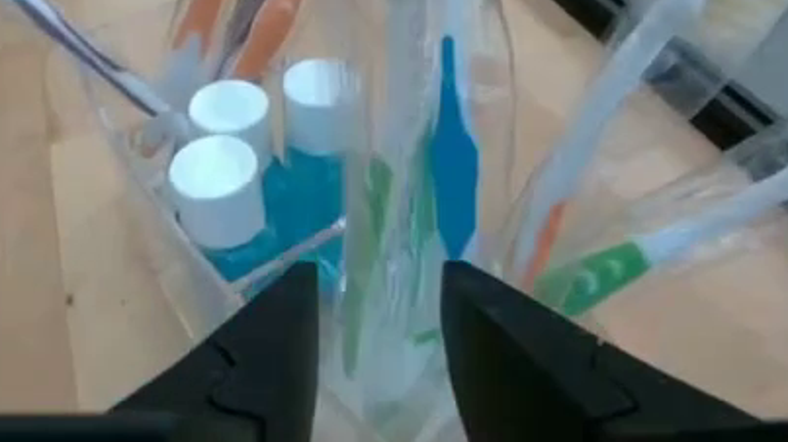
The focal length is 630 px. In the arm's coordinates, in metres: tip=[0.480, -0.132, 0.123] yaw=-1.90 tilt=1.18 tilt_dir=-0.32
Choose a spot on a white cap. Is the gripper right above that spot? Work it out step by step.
White cap: at (212, 173)
Where the gripper would land: below the image
Gap right in the image ≈ -0.038 m
Gap up in the image ≈ 0.048 m
Image right, in the arm's axes = (cos(yaw), sin(yaw)) = (cos(-1.90), sin(-1.90)) = (-0.323, -0.946)
Image up, in the arm's axes = (-sin(yaw), cos(yaw)) = (0.946, -0.323)
Move = gap right · image right + gap up · image up = -0.038 · (-0.323, -0.946) + 0.048 · (0.946, -0.323) = (0.058, 0.020) m
Target = tip + move = (0.480, -0.132) + (0.058, 0.020) = (0.538, -0.112) m
Distance to move = √(0.058² + 0.020²) = 0.061 m
Lined up (within 0.02 m)? 0.061 ≥ 0.02, so no
